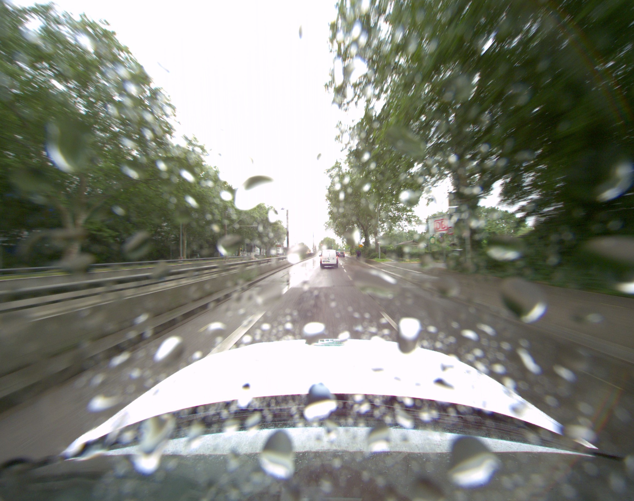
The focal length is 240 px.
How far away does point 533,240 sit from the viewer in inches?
404

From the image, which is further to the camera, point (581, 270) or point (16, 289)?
point (16, 289)

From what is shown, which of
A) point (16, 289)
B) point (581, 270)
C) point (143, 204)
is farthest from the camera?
point (143, 204)

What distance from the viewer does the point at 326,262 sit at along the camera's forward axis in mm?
21975

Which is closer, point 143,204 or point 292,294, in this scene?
point 292,294

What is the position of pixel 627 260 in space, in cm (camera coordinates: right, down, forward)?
(892, 32, 692)

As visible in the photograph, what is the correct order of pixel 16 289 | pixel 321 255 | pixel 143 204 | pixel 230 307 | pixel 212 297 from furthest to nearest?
pixel 143 204 → pixel 321 255 → pixel 16 289 → pixel 212 297 → pixel 230 307

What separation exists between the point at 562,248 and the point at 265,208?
72442 millimetres

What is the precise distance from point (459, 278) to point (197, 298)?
11645 millimetres

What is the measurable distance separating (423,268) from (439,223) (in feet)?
47.2

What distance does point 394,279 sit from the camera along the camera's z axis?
1313 centimetres

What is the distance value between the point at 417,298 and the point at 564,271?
5.99m

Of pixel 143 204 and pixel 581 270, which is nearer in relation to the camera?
pixel 581 270

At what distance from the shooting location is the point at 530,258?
34.5 feet

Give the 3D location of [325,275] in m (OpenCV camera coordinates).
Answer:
(0.41, 2.43, 21.92)

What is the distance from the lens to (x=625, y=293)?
267 inches

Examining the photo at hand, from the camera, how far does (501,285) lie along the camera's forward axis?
9.22 metres

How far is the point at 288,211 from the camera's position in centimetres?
3016

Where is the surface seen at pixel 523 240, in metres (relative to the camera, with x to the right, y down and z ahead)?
(9.33, -0.42, 10.96)

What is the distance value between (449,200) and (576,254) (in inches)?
282

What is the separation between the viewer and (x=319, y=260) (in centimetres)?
2187

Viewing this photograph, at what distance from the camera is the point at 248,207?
5997 centimetres

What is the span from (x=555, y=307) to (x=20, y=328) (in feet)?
57.9
